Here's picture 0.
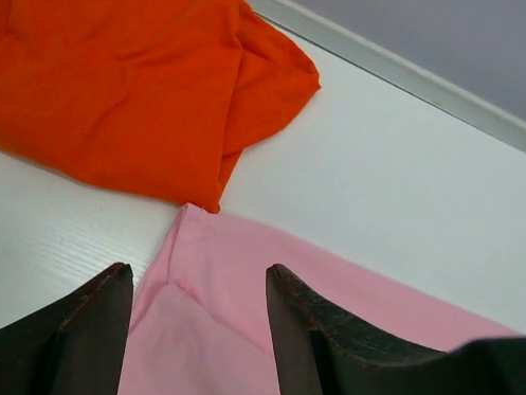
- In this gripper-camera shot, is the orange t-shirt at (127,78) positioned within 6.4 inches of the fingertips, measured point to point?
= no
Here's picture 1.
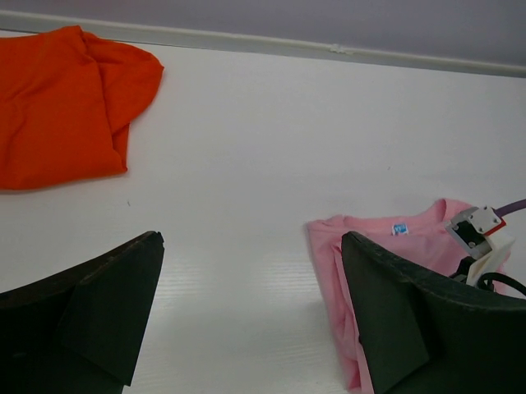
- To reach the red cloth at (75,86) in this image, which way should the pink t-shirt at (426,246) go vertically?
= up
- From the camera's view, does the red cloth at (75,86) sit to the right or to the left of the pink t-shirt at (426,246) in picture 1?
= left
